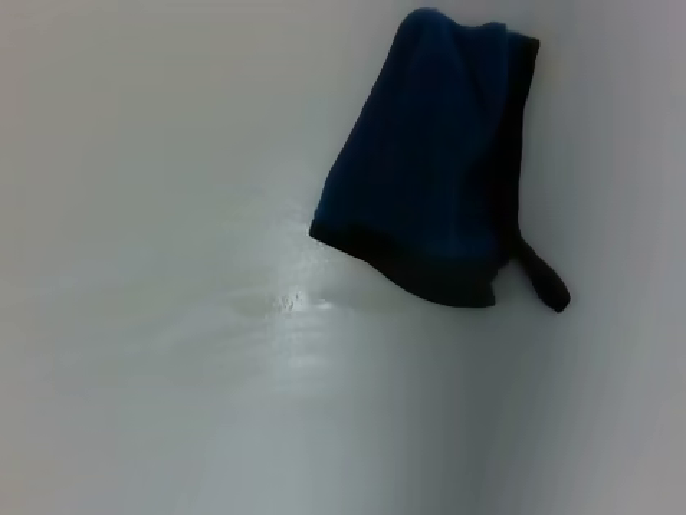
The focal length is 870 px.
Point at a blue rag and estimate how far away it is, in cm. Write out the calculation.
Location: (419, 202)
Edge pixels: (428, 298), (519, 35)
Apparent size = √((519 − 428)² + (298 − 35)²) = 278 px
Actual size ≈ 12.9 cm
Depth = focal length × actual size ÷ apparent size = 870 × 12.9 ÷ 278 = 40.4 cm
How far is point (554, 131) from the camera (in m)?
0.425
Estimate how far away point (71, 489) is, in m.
0.463
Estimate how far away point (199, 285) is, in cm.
44.4
